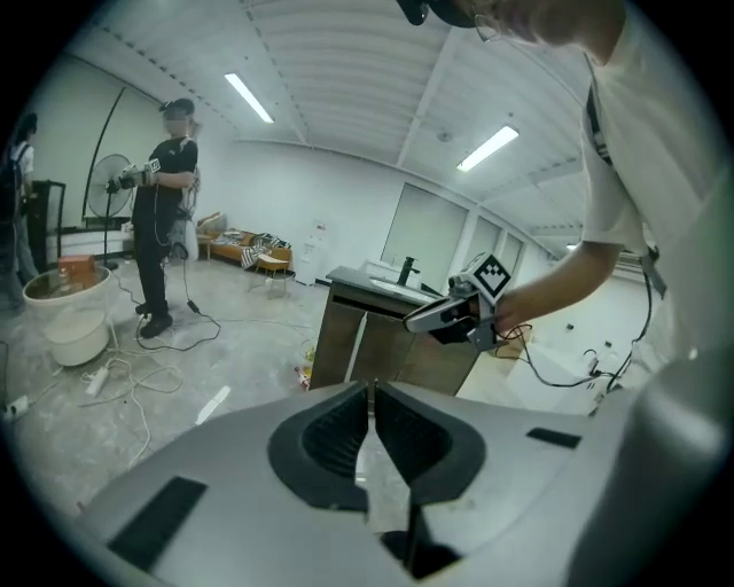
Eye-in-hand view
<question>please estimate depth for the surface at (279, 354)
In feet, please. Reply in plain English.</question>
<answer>The surface at (279, 354) lies at roughly 3.9 ft from the camera.</answer>
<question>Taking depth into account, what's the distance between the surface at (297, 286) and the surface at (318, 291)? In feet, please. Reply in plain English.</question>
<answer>The distance from the surface at (297, 286) to the surface at (318, 291) is 1.3 ft.</answer>
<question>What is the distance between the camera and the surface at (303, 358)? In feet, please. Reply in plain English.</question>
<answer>The camera sees the surface at (303, 358) at a depth of 4.1 ft.</answer>
